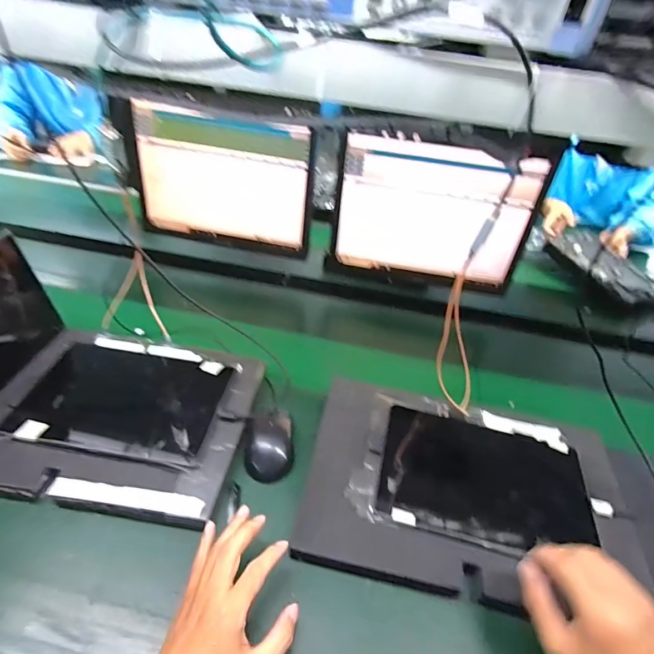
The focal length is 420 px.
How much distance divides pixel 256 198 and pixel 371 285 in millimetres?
295

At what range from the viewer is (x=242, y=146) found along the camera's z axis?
31.04 inches

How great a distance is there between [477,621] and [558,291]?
83.5 cm

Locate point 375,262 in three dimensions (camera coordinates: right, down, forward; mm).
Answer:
(97, -131, 856)

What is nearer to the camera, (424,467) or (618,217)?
(424,467)

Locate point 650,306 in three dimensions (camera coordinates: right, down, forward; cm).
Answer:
(74.1, -4.6, 97.1)

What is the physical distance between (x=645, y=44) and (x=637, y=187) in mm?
1160

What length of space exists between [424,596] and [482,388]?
36.1 centimetres

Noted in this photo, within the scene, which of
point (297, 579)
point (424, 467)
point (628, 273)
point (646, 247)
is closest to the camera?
point (297, 579)

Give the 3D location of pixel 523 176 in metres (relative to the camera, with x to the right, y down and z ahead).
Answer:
(0.328, -0.253, 0.711)

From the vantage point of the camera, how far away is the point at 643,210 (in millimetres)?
1229

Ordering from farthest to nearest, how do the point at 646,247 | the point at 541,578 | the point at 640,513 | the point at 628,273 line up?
1. the point at 646,247
2. the point at 628,273
3. the point at 640,513
4. the point at 541,578

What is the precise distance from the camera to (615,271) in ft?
3.43

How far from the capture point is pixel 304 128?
0.75m

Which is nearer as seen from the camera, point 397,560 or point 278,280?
point 397,560

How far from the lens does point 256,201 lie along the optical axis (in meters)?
0.85

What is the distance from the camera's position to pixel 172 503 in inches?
18.81

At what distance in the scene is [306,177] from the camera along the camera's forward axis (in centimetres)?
79.6

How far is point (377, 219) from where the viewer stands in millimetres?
812

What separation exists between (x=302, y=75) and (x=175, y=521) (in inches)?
19.16

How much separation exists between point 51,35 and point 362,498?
60.9cm

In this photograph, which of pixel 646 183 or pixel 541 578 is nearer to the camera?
pixel 541 578

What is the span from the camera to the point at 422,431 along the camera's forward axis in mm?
876
